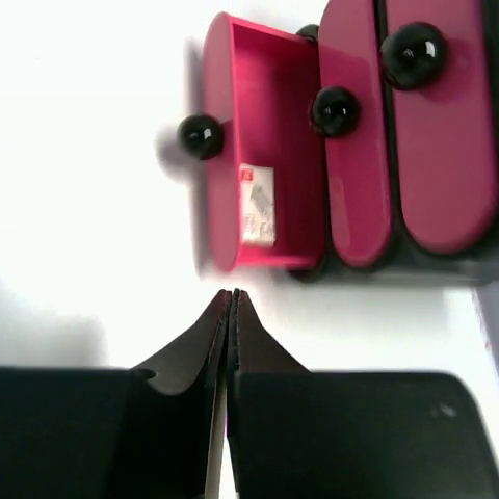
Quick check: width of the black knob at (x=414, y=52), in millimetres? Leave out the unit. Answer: 28
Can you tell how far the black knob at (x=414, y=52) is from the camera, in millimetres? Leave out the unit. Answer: 185
